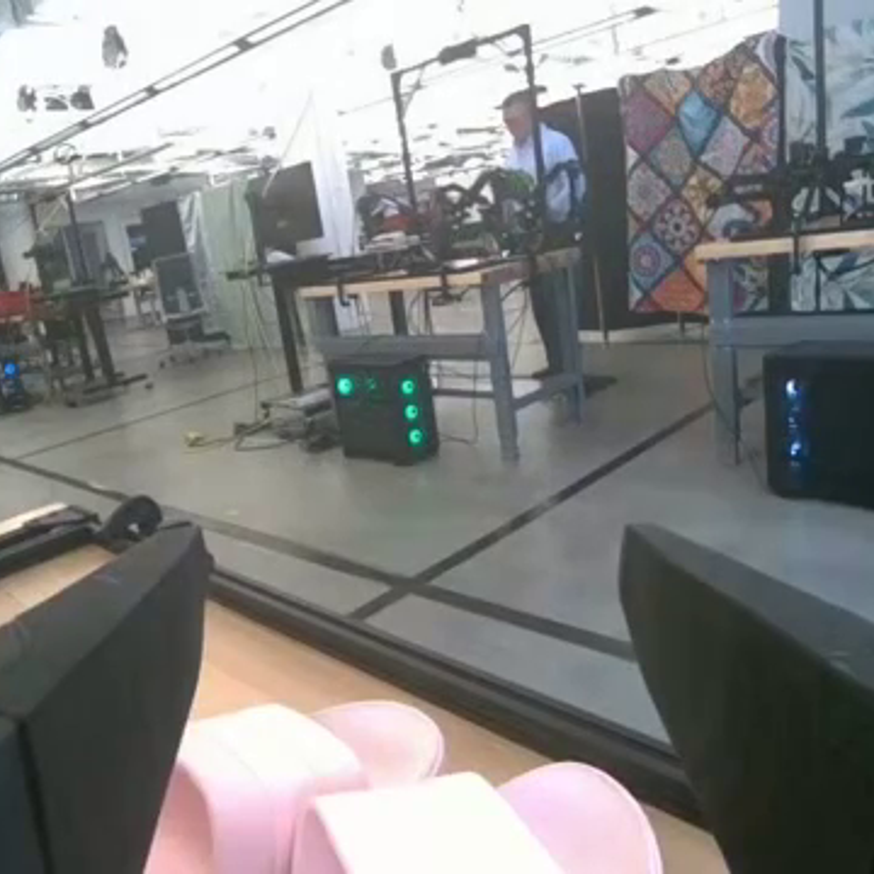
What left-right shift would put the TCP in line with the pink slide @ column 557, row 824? I'd say 7.0 cm right.
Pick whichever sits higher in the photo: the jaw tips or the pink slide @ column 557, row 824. In the photo, the jaw tips appear higher than the pink slide @ column 557, row 824.
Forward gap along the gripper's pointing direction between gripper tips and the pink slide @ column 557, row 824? 13.1 cm from the fingertips.
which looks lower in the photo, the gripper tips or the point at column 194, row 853 In the photo, the point at column 194, row 853 appears lower than the gripper tips.
